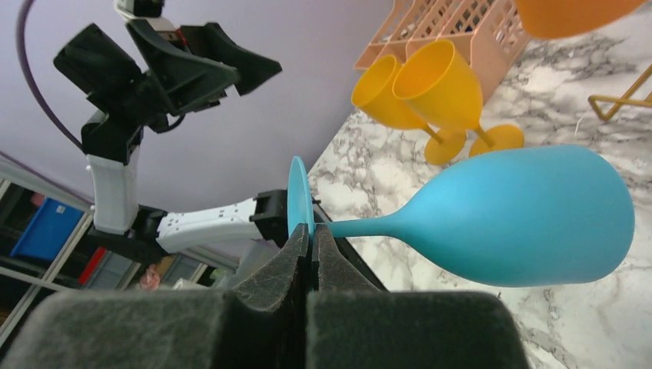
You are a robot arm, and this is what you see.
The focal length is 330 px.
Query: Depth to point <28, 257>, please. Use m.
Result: 2.026 m
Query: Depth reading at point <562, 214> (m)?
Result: 0.160 m
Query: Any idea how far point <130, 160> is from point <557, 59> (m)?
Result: 0.619 m
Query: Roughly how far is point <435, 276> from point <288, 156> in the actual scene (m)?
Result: 0.553 m
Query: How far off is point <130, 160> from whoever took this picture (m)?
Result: 0.492 m
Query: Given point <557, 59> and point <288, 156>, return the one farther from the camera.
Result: point <288, 156>
